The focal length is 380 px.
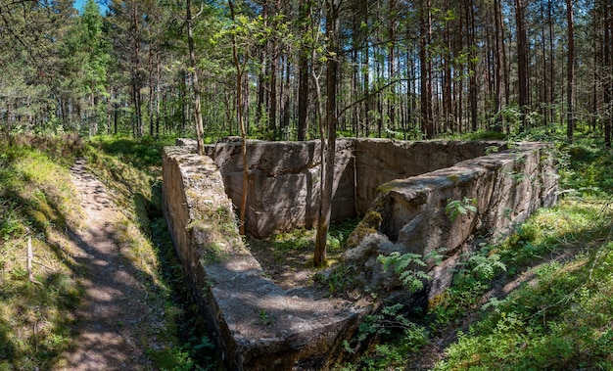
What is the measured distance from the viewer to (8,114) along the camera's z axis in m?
22.4

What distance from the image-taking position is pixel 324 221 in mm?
8062

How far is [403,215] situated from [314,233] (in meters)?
6.27

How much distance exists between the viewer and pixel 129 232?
9164 millimetres

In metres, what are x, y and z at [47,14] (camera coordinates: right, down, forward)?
(-5.09, -3.37, 7.50)

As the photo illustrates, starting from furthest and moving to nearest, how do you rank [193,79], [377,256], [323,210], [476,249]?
[193,79] → [323,210] → [476,249] → [377,256]

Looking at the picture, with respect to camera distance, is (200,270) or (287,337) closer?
(287,337)

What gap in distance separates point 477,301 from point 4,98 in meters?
27.6

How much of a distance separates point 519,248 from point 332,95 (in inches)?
173

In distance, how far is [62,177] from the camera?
1005cm

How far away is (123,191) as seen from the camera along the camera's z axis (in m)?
12.2

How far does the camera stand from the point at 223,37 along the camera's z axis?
9016 mm

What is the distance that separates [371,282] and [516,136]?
19.9 ft

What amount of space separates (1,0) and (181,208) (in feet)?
17.8

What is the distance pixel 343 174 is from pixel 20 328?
9.25 meters

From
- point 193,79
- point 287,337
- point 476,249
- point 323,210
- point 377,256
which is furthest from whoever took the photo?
point 193,79

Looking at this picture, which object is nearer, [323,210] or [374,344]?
[374,344]

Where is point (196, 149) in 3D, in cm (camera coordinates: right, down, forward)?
(-332, -109, 1151)

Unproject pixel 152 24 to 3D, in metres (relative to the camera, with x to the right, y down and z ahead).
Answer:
(-9.93, -10.34, 24.59)

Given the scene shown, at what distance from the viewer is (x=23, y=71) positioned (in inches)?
836

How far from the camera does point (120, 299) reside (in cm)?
643

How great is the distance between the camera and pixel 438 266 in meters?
5.52

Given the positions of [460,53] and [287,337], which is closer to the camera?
[287,337]
